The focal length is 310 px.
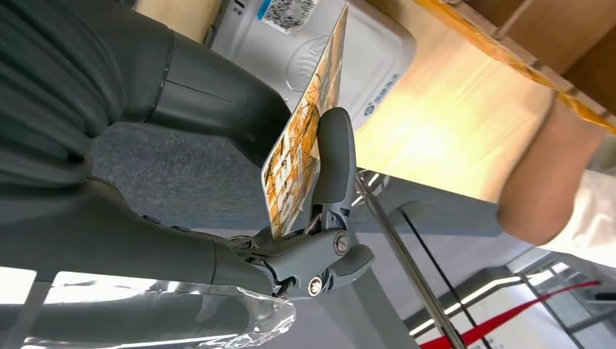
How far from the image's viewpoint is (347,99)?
215mm

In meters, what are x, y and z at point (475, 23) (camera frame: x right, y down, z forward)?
(0.070, -0.064, 0.128)

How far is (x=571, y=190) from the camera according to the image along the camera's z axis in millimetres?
460

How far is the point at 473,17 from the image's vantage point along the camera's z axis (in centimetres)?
12.7

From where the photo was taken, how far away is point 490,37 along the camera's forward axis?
0.134 meters

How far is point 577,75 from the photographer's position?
0.622ft

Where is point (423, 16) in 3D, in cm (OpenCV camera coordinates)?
(8.3, -11.7, 22.3)

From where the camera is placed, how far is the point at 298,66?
0.184 meters

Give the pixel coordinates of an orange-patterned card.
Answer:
(301, 142)

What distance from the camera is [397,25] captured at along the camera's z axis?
0.617ft

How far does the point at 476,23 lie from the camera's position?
0.128 m
